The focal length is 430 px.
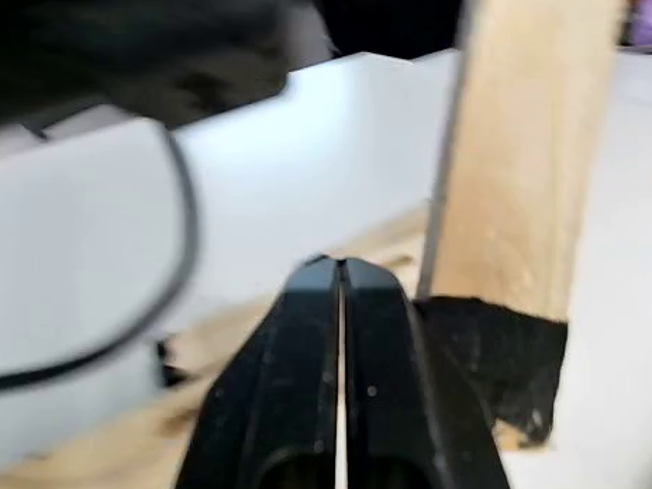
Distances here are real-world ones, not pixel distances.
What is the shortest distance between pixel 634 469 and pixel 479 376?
0.12 m

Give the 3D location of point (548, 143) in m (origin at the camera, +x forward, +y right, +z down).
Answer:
(0.090, 0.046, -0.021)

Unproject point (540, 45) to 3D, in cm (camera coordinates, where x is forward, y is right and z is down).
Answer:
(8.9, 4.4, -4.1)

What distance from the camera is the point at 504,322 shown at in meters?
0.09

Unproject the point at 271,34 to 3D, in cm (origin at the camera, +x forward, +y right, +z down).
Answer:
(6.6, -0.8, -3.2)

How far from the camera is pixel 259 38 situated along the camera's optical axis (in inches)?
2.59

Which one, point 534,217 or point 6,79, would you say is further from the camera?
point 534,217

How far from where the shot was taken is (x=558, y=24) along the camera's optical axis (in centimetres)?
8.9

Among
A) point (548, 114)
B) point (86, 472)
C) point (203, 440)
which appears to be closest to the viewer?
point (203, 440)

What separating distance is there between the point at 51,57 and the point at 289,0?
35 mm

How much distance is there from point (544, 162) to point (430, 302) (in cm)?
3.8

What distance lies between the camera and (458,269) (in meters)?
0.09

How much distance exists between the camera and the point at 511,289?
9.1 centimetres

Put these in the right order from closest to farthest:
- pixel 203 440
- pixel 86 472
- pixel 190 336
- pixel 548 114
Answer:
1. pixel 203 440
2. pixel 548 114
3. pixel 86 472
4. pixel 190 336

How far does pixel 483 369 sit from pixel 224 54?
0.08m

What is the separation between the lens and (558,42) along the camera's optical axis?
0.09 meters

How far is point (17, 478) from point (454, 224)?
0.20 metres

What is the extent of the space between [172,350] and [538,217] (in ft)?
0.65

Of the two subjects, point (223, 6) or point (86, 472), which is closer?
point (223, 6)

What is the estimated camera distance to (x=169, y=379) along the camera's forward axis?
0.722 ft

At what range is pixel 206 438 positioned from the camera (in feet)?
0.19

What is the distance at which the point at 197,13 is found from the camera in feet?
0.21

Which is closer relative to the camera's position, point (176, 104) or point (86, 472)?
point (176, 104)
